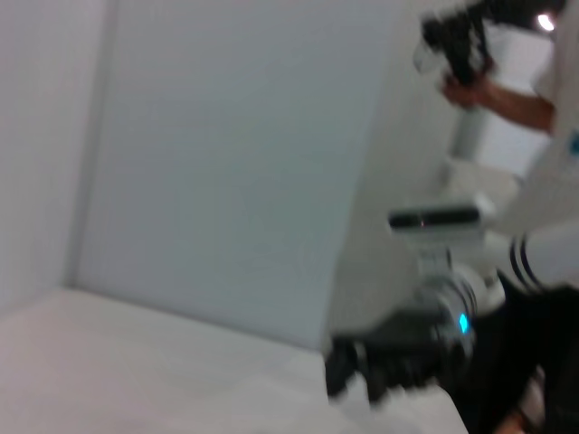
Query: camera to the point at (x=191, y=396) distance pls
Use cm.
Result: About 58.9 centimeters
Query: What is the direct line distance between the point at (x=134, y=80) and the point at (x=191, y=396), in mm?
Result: About 437 millimeters
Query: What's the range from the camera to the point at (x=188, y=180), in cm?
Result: About 79.4 centimeters
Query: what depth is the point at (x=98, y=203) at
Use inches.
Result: About 31.6 inches
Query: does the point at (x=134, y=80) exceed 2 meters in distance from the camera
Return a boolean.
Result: False
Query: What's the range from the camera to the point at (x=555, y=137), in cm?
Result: About 104.3 centimeters
